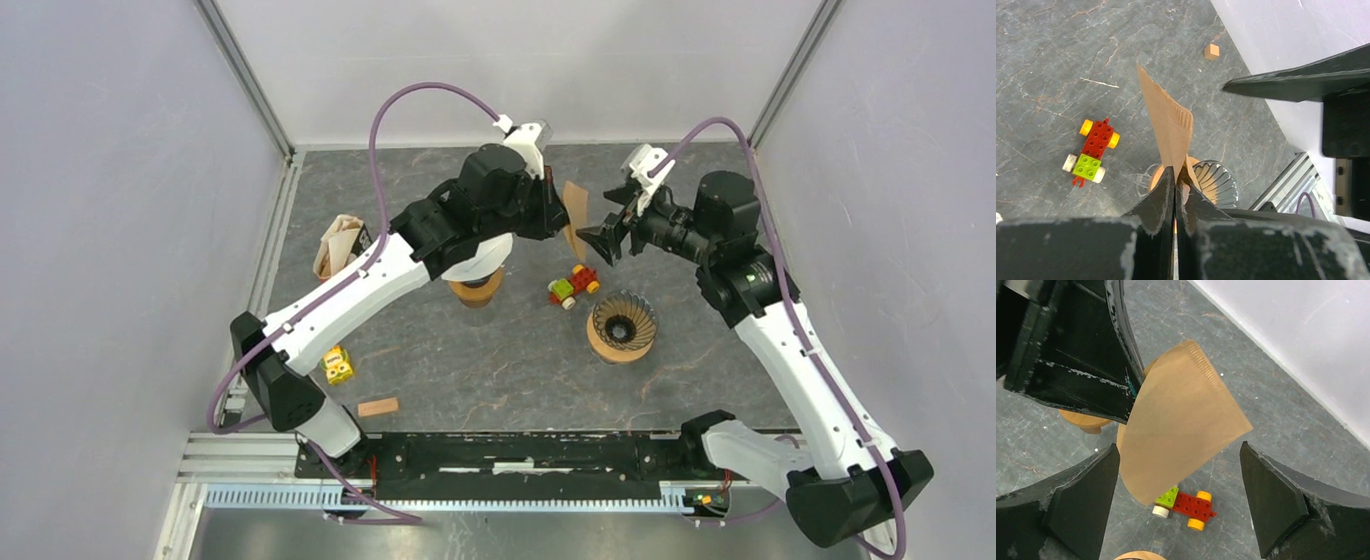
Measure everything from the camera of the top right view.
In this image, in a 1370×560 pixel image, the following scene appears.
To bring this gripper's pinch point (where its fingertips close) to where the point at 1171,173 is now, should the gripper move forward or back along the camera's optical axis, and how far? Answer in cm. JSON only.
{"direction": "back", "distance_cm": 1.8}

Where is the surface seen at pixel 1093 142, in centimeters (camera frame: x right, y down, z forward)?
(-14.4, 0.4, 40.3)

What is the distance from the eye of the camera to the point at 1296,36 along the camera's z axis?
577 mm

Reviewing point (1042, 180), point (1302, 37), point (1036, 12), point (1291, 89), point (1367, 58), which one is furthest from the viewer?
point (1302, 37)

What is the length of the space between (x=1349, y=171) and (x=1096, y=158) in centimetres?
34.1

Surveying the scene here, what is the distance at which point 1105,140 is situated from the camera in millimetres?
411

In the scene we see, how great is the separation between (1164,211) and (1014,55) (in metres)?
0.44

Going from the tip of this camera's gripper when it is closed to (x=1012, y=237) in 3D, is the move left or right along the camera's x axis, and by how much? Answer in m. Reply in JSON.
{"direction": "left", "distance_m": 0.018}

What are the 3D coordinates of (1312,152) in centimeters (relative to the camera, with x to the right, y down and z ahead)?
(36.1, 3.5, 70.9)

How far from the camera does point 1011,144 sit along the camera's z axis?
1.219 ft

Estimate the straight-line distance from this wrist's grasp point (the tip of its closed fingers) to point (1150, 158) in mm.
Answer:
335

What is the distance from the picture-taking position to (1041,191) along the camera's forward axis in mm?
380

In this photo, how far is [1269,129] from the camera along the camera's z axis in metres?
0.66

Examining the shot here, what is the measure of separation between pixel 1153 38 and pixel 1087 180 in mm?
318

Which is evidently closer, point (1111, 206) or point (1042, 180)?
point (1042, 180)

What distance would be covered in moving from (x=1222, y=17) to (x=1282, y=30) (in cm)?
15.6

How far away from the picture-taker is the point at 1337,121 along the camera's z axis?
6.63 inches

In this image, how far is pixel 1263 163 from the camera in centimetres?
62.7

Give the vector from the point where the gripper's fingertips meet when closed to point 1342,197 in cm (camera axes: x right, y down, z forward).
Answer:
(11.0, 2.0, 1.9)

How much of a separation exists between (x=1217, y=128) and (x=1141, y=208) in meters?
0.50

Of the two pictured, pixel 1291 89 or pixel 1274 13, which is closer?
pixel 1291 89

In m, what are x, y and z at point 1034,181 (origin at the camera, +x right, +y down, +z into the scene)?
(-0.226, 0.063, 0.378)

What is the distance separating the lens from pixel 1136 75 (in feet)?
1.63

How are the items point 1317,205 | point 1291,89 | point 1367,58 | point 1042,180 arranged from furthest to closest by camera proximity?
point 1317,205 > point 1042,180 > point 1291,89 > point 1367,58

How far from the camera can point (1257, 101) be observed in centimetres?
65.7

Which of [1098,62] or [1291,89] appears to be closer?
[1291,89]

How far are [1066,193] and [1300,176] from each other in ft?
1.90
